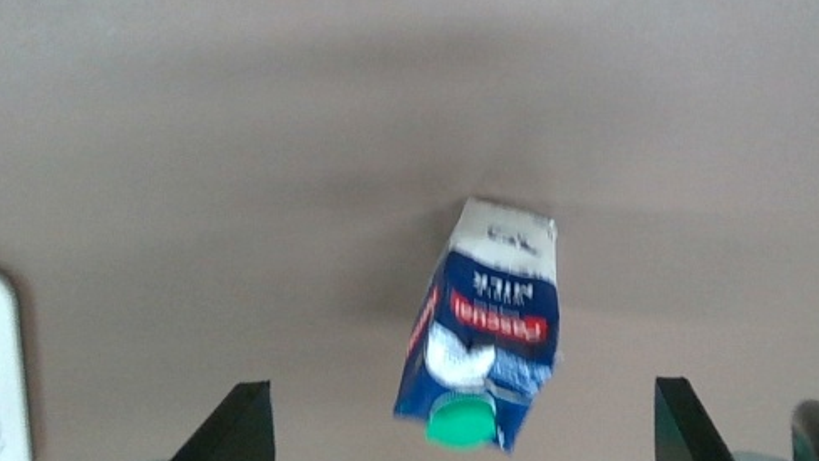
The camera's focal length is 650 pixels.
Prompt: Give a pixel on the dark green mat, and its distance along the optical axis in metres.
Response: I can't see the dark green mat here.

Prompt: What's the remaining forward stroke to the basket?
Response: No basket in view, so I can't say.

